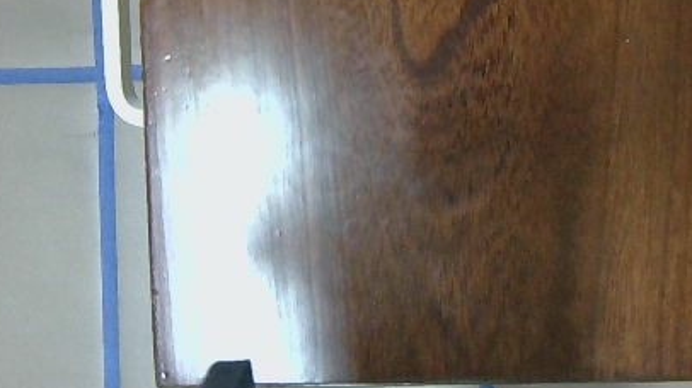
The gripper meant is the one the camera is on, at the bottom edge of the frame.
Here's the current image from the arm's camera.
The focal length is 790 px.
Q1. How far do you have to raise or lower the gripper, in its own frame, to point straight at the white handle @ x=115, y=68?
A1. 0.043m up

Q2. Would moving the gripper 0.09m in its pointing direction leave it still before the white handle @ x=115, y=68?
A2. yes

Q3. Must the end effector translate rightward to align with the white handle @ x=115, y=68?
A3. no

